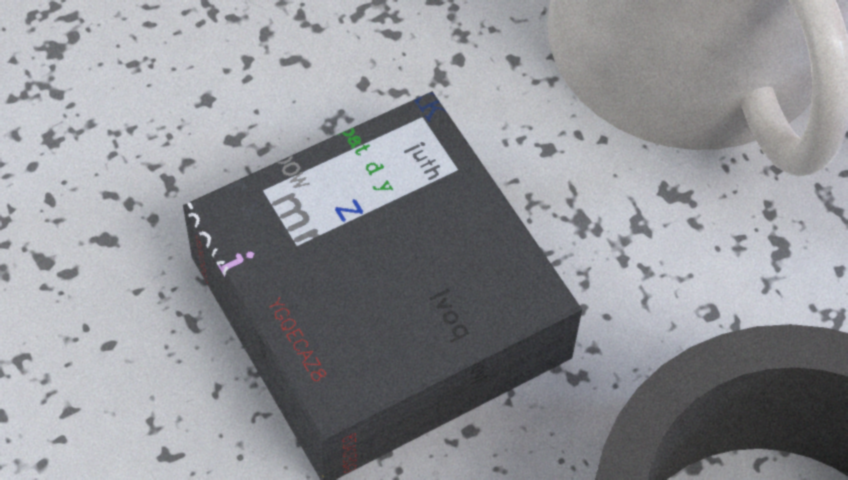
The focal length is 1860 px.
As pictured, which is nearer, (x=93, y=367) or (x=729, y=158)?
(x=93, y=367)

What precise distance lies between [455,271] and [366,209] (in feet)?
0.10

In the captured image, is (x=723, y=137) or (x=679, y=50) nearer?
(x=679, y=50)

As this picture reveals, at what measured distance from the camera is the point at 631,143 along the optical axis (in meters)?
0.53

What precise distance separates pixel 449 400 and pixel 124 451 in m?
0.09

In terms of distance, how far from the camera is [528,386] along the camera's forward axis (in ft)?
1.62

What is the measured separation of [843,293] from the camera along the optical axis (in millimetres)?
510

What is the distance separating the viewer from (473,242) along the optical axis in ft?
1.58

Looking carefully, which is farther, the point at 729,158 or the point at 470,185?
the point at 729,158

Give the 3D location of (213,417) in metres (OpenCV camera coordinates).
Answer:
(-0.055, 0.046, 0.487)

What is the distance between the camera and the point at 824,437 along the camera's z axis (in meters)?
0.47

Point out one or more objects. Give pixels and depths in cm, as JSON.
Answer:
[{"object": "box", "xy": [381, 284], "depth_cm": 47.5}]

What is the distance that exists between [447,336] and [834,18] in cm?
12.3

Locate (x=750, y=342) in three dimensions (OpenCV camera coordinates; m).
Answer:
(0.078, 0.025, 0.448)

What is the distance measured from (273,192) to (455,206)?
48 millimetres

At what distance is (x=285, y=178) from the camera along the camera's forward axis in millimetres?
490

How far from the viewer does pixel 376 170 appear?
0.49m

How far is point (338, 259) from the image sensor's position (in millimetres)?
478
